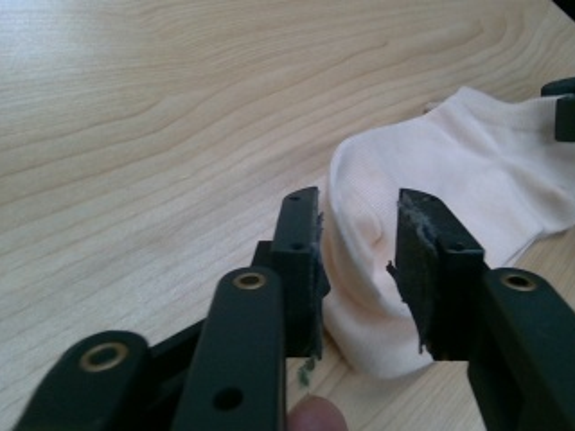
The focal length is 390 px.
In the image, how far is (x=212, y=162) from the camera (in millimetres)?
152

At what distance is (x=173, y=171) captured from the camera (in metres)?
0.144

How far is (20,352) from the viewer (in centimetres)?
10.4

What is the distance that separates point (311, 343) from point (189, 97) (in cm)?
12.0

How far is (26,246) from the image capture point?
11.7 cm

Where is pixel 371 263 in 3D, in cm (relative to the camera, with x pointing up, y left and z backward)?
(-1.6, -2.7, -12.6)

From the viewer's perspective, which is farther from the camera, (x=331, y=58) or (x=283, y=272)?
(x=331, y=58)

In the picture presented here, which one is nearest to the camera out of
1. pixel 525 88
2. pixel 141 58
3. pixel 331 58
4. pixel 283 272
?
pixel 283 272

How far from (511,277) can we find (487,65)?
0.876 ft

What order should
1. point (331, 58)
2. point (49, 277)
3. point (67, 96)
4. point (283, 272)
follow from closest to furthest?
point (283, 272) → point (49, 277) → point (67, 96) → point (331, 58)

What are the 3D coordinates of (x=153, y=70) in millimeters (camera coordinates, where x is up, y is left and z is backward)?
(59, 55, -165)

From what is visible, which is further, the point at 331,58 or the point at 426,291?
the point at 331,58

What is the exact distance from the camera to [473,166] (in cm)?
19.4

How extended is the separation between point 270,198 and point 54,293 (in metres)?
0.076

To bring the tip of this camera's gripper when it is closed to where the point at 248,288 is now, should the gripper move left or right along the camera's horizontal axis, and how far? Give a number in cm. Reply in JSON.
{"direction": "left", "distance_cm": 2.6}

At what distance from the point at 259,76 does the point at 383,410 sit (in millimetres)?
150

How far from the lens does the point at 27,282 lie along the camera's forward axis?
0.368 feet

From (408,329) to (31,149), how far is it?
0.444 feet

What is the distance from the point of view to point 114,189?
0.134 meters

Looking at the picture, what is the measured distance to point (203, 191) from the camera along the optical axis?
145 millimetres

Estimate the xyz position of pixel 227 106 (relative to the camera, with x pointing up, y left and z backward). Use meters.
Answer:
(0.046, 0.025, -0.169)

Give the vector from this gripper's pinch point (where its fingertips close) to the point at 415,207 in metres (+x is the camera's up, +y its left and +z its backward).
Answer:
(0.009, -0.012, 0.020)

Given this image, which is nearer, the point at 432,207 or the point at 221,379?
the point at 221,379

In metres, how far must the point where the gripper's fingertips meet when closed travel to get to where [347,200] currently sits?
0.038

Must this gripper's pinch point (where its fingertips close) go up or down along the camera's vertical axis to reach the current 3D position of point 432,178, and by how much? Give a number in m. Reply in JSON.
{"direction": "up", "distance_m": 0.025}

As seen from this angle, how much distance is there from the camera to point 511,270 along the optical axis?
7.1 centimetres
